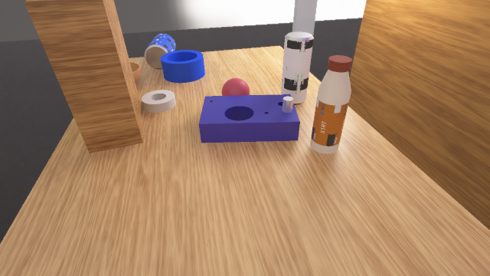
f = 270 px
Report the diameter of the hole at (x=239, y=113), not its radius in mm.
50
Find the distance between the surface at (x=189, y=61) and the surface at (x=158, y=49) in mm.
122
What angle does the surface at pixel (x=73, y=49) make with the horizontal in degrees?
90
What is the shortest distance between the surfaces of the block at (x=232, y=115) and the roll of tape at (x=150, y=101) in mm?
76
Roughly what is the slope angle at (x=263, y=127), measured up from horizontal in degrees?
90
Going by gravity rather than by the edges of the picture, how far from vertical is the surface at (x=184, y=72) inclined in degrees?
0
